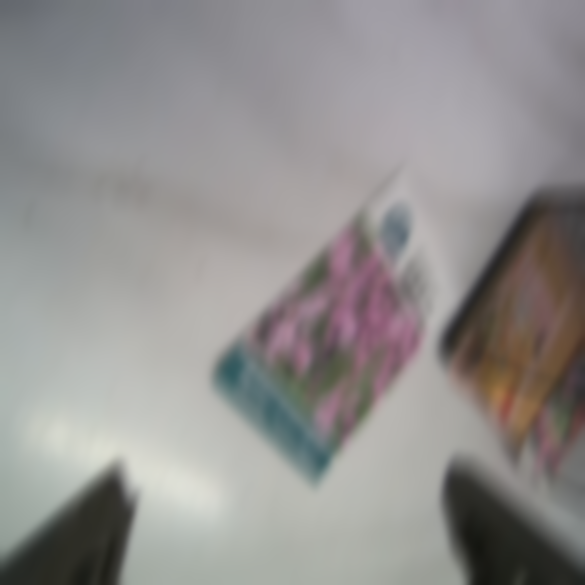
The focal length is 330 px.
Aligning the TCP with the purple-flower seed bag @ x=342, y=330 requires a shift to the right.
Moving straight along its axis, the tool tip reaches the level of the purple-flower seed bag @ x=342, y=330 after 0.13 m.
